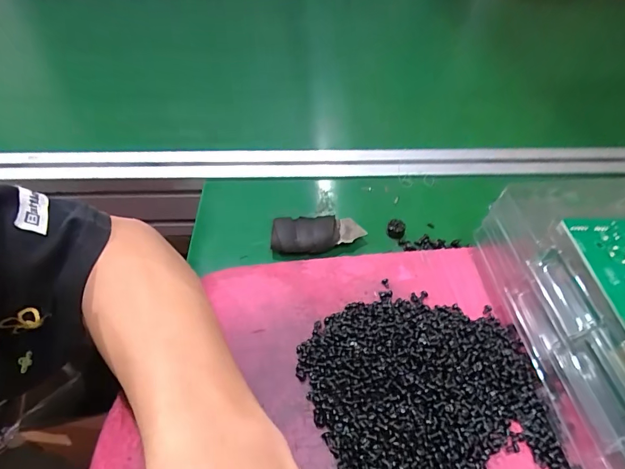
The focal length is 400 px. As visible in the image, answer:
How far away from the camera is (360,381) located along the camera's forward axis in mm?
231

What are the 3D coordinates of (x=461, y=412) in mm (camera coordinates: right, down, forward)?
(82, 98, 222)

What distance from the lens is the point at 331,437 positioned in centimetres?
22.0

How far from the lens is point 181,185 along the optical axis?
385 millimetres

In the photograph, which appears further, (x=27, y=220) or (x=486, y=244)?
(x=486, y=244)

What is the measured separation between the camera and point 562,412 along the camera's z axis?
9.10 inches

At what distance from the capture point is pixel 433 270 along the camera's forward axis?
297 millimetres

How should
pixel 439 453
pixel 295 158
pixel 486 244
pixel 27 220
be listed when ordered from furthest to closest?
pixel 295 158 > pixel 486 244 > pixel 27 220 > pixel 439 453

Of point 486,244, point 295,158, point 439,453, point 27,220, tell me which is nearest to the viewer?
point 439,453

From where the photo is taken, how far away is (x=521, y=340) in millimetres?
261

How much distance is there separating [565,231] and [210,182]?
282 mm

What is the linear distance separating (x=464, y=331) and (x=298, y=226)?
0.455ft

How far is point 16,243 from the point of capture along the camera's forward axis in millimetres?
236

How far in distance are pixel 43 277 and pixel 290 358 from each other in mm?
153

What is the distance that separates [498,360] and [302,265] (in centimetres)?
14.1

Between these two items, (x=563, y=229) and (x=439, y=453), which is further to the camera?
(x=563, y=229)

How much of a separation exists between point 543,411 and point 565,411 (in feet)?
0.043

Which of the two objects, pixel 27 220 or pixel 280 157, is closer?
pixel 27 220

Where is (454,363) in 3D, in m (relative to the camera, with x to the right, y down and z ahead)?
(0.083, 0.075, 0.235)

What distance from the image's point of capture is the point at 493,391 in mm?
232

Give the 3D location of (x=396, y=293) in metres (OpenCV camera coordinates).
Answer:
(0.058, 0.041, 0.281)

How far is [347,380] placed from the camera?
0.233 m

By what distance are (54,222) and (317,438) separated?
0.208m
